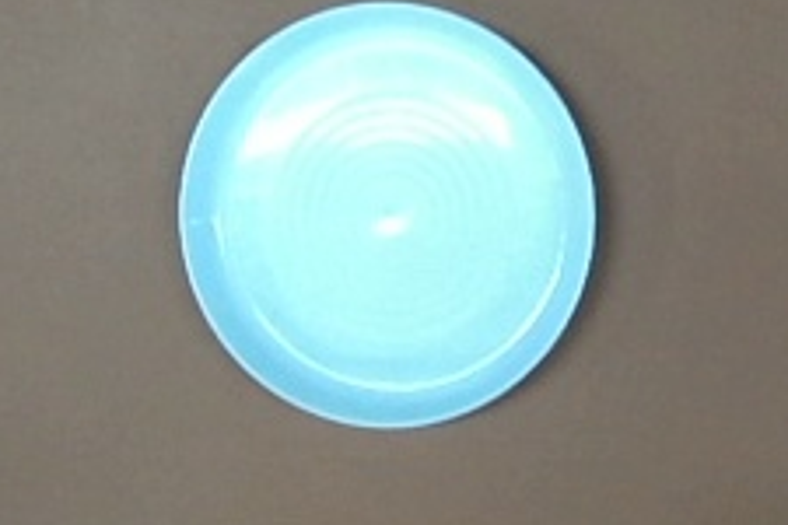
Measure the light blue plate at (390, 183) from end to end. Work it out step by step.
Actual size: about 18.4 cm
Edge pixels: (386, 5), (386, 425)
Size in the image = 425 - 5 = 420 px
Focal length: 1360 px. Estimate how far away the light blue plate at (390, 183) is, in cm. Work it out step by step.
Depth = focal length * actual size / size in the image = 1360 * 18.4 / 420 = 59.6 cm
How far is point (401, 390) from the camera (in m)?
0.609
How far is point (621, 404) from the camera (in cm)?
60.6
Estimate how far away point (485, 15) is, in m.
0.595
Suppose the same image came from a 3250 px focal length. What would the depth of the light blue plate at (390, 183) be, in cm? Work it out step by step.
Depth = focal length * actual size / size in the image = 3250 * 18.4 / 420 = 142.4 cm
